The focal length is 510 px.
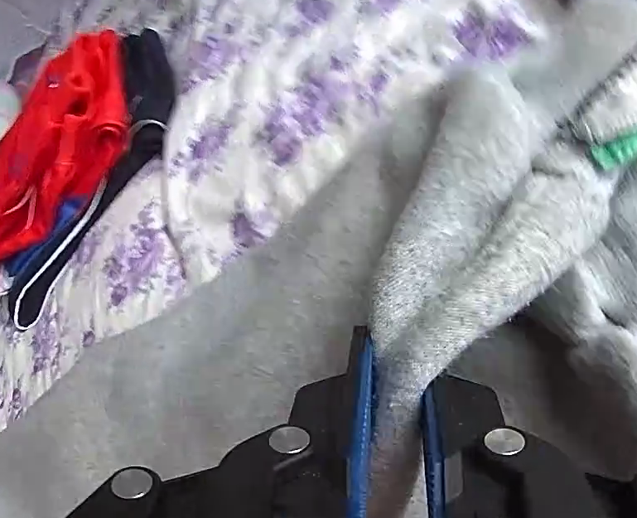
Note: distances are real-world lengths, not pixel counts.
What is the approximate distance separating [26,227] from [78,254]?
0.055m

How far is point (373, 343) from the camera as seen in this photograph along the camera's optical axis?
0.114 metres

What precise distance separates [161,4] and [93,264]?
0.344 meters

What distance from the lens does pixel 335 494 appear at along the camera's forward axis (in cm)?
7.1

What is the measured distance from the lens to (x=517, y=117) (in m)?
0.111

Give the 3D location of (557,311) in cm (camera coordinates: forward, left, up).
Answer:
(10.8, -5.5, -1.3)

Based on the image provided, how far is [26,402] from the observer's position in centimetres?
38.8

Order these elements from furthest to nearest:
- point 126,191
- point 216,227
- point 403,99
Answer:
point 126,191 → point 216,227 → point 403,99

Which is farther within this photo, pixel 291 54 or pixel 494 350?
pixel 291 54

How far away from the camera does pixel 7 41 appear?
2.419 ft

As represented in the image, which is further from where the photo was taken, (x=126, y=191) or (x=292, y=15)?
(x=126, y=191)

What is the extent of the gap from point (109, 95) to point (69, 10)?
0.459 m

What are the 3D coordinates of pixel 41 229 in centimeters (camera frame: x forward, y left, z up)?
(39.0, 23.9, 2.0)

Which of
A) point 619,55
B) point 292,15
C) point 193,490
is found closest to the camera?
point 193,490

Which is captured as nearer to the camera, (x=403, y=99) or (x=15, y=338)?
(x=403, y=99)

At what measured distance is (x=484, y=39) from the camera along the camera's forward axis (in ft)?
0.679

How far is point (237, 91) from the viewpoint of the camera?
0.337m

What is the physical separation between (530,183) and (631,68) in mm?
42

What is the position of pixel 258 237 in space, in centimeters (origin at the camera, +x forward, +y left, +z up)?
(25.8, 3.0, 1.1)

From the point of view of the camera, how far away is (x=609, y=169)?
0.338 feet

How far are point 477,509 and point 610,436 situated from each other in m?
0.056

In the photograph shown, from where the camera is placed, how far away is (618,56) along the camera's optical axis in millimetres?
106

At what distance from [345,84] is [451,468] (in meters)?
0.227
